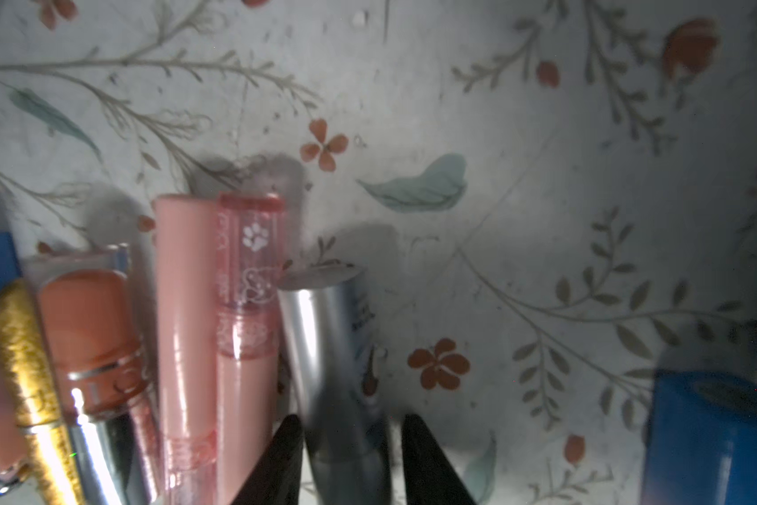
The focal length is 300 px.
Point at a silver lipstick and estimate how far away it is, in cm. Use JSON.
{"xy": [326, 333], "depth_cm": 7.2}
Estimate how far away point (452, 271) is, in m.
0.084
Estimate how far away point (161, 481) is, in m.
0.093
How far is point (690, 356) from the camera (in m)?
0.082
